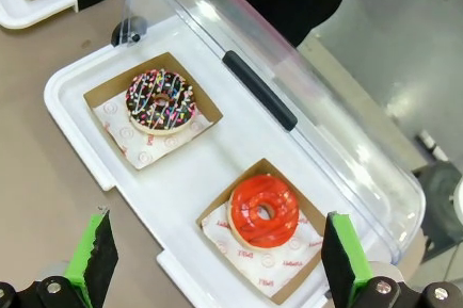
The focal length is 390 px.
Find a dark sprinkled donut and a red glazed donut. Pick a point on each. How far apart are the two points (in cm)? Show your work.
Dark sprinkled donut: at (159, 96), depth ≈ 50.5 cm
Red glazed donut: at (266, 193), depth ≈ 47.1 cm
Offset in the image plane ≈ 18.3 cm
Depth offset = 50.5 − 47.1 = 3.4 cm
Total distance = √(offset in the image plane² + depth offset²) = √(18.3² + 3.4²) = 18.6 cm
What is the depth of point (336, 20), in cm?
216.4
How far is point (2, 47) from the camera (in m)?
0.531
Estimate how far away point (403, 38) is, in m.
2.262
